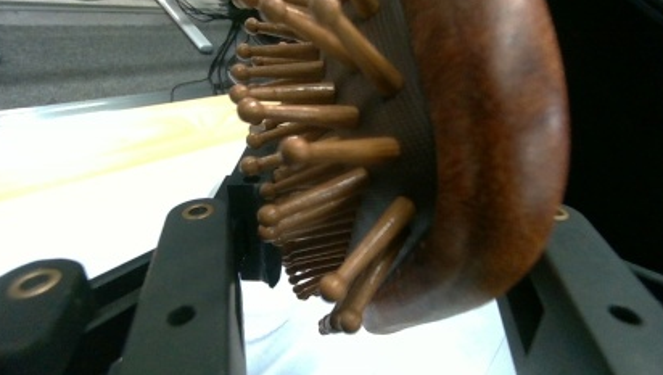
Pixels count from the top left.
Question: How far away from the viewer does the brush at (473, 156) sit, in centimetres? Leave out the unit.
Answer: 5.3

